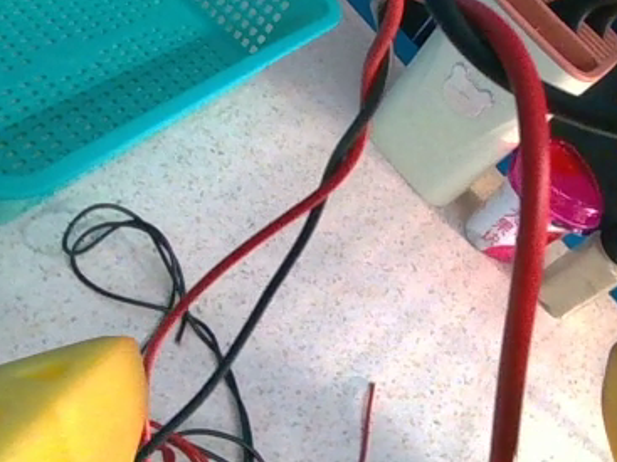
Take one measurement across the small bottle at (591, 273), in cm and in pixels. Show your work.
Actual size ≈ 4.4 cm
Endpoints: (575, 249), (604, 291)
Apparent size = √((604 - 575)² + (291 - 249)²) = 51 px
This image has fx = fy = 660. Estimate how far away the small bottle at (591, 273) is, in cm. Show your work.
Depth = focal length · actual size / apparent size = 660 · 4.4 / 51 = 56.9 cm
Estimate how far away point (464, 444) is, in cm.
49.2
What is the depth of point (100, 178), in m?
0.473
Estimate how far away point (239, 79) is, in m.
0.452
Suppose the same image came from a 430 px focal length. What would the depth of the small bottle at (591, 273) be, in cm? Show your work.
Depth = focal length · actual size / apparent size = 430 · 4.4 / 51 = 37.1 cm
